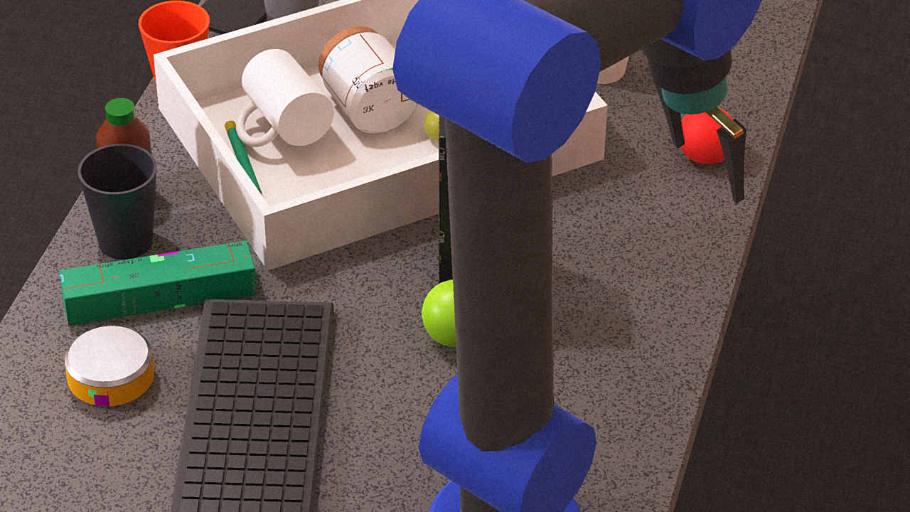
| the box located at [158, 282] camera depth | 7.8 ft |
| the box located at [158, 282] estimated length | 0.6 ft |
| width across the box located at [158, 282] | 0.2 ft |
